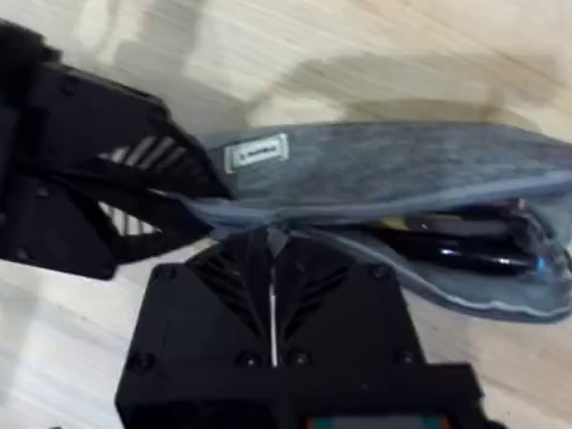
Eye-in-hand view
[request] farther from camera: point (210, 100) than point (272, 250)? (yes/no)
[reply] Yes
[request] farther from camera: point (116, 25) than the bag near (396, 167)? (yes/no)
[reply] Yes
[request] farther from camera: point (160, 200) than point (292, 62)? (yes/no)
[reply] No
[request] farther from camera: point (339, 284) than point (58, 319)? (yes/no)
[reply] No
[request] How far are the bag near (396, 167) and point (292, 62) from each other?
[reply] 116 mm
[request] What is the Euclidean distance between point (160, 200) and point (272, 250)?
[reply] 69 mm
